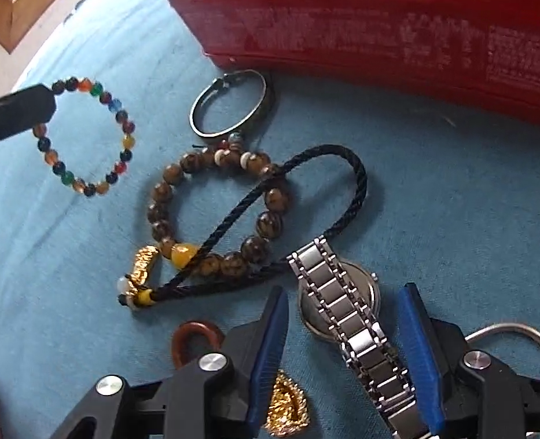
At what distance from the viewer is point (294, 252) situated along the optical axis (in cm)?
13.3

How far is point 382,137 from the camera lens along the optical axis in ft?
0.478

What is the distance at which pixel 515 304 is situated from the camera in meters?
0.099

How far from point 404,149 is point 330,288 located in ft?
0.216

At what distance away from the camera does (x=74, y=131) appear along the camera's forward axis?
0.283 metres

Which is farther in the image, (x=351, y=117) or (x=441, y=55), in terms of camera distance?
(x=351, y=117)

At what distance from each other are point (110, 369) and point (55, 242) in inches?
4.57

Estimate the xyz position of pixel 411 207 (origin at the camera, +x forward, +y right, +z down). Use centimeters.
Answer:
(12.9, 5.4, -0.4)

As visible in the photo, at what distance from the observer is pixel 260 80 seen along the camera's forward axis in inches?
7.58

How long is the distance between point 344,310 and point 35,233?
0.876ft

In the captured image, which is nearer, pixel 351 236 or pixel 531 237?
pixel 531 237

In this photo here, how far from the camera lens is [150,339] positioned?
16.3 cm

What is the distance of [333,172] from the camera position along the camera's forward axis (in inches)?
5.89

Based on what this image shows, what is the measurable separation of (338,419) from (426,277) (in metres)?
0.062

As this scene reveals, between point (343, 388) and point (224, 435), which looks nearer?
point (224, 435)

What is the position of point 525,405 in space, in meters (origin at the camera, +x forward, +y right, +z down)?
(0.057, 0.055, 0.044)

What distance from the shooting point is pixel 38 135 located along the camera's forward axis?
5.75 inches

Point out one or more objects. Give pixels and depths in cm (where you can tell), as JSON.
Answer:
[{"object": "red tin", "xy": [400, 41], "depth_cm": 12.1}, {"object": "multicoloured bead bracelet", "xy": [84, 135]}, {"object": "steel watch", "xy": [362, 329], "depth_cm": 11.5}]
